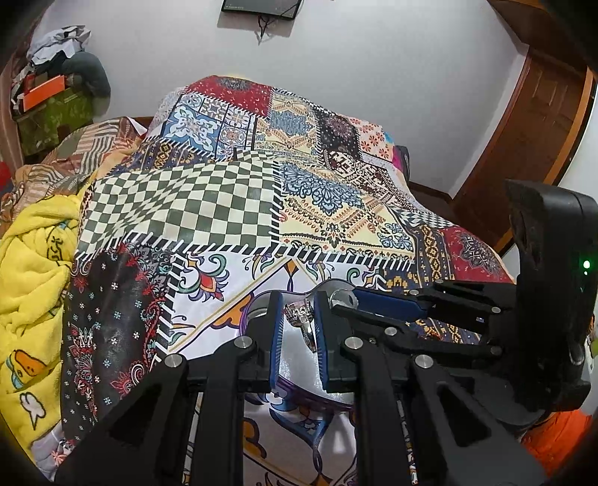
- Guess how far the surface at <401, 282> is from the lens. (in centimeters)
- Roughly 24.2 centimeters from the viewpoint.
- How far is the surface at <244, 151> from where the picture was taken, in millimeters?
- Close to 424 millimeters.
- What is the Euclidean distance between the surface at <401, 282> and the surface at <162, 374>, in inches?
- ~9.7 inches
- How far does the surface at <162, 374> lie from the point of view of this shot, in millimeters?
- Roughly 56 millimeters.
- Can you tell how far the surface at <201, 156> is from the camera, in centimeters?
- 39.4 centimeters or so.
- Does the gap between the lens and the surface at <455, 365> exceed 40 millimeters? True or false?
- True
